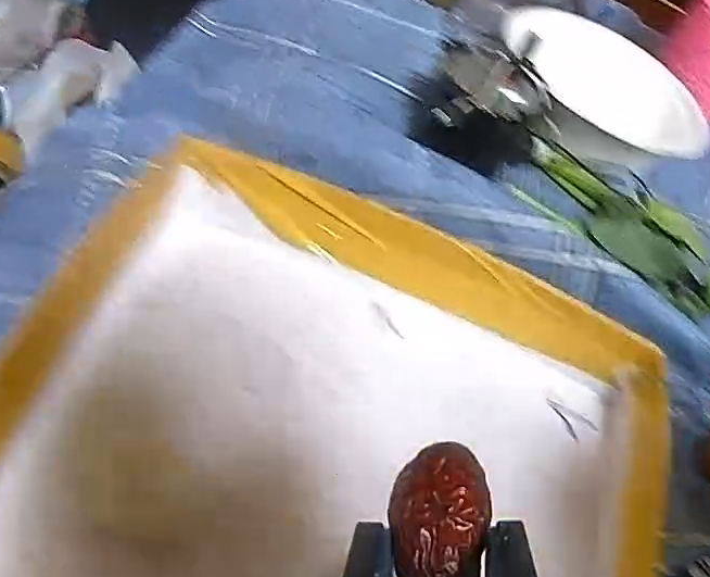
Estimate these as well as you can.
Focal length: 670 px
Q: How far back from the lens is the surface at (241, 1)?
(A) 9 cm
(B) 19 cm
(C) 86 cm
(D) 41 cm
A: (D) 41 cm
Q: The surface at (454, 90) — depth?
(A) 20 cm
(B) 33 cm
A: (B) 33 cm
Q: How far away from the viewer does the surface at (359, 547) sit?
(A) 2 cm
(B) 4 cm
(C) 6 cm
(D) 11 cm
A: (D) 11 cm
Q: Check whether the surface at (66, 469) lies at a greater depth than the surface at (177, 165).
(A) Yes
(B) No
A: (B) No
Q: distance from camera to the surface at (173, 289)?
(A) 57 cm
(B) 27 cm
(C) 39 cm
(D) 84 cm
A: (B) 27 cm
